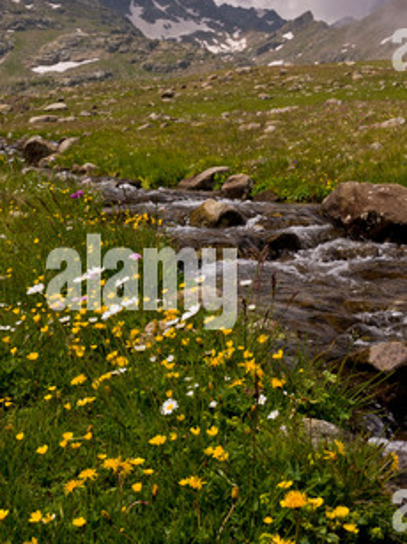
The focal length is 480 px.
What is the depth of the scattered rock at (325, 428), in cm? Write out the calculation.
Edge pixels: (304, 429), (342, 431)
True size ~ 28.2 cm
Apparent size = sqrt((342 - 304)**2 + (431 - 429)**2) = 38 px
Depth = focal length * true size / apparent size = 480 * 28.2 / 38 = 356.2 cm
